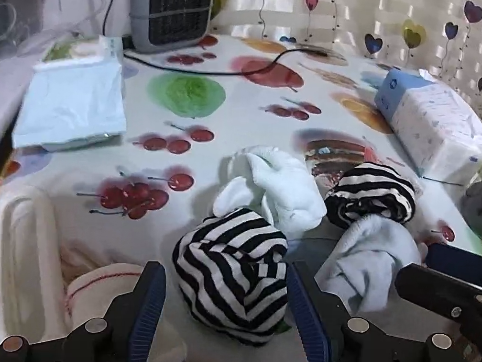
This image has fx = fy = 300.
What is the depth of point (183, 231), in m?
0.188
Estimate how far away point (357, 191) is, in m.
0.154
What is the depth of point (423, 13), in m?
0.485
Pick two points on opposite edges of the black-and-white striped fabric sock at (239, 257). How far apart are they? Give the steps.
Real size ≈ 6.3 cm
Opposite edges: (208, 325), (260, 216)
Size in pixels = √((260 - 208)² + (325 - 216)²) = 121 px
